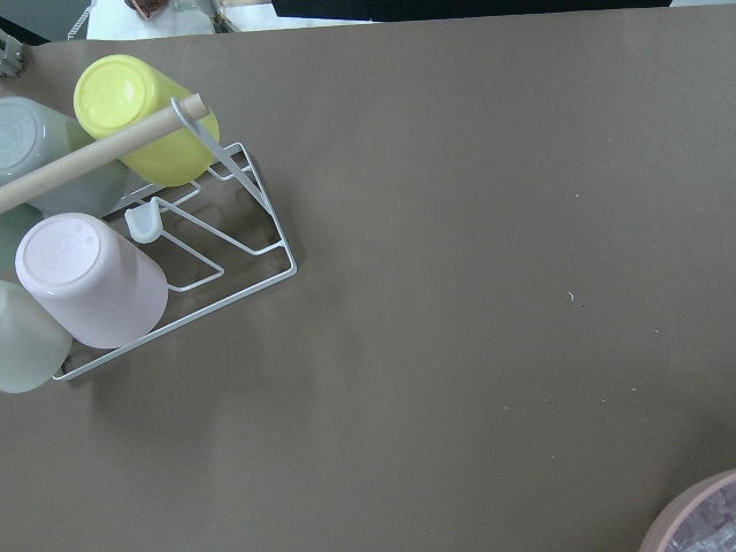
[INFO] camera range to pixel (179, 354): 45.9 cm.
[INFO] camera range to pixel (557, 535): 39.9 cm.
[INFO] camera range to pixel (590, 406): 41.5 cm.
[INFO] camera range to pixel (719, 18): 46.8 cm.
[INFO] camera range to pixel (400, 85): 48.8 cm.
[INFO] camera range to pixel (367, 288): 45.4 cm.
